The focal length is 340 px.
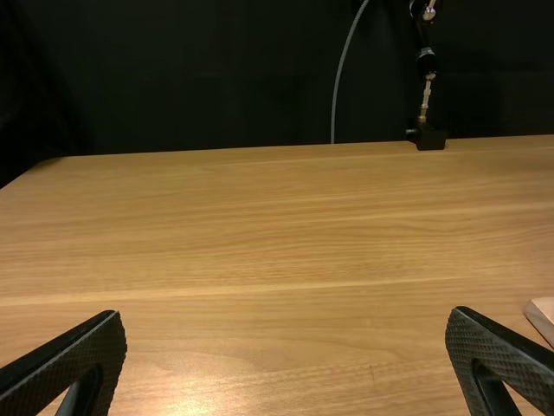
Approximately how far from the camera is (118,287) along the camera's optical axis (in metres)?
0.319

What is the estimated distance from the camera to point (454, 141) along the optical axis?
60.6cm

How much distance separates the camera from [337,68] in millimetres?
640

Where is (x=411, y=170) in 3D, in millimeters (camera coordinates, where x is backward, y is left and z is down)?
(-510, -199, -54)

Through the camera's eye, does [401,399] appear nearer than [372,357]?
Yes

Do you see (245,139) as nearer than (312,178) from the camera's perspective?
No

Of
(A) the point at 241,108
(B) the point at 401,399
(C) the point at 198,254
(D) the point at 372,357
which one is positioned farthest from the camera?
(A) the point at 241,108

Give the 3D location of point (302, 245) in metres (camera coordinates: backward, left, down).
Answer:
(-0.364, -0.024, 0.042)

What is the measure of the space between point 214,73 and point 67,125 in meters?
0.313

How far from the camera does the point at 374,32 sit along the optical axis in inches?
23.97

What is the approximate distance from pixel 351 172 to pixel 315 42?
0.890 ft

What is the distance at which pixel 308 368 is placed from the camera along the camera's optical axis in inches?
9.47

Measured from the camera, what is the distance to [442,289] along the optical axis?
0.300 metres

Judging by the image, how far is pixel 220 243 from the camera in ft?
1.222

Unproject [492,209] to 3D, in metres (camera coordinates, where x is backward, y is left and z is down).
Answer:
(-0.411, -0.261, 0.004)

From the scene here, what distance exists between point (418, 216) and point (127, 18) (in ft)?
1.876

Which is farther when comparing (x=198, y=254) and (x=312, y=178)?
(x=312, y=178)

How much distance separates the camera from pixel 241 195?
1.520ft

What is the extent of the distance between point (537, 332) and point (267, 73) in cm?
56.1

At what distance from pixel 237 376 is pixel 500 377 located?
0.209 m

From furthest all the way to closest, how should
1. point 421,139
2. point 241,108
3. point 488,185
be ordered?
point 241,108, point 421,139, point 488,185

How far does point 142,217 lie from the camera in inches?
16.67

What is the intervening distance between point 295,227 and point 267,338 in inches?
6.10
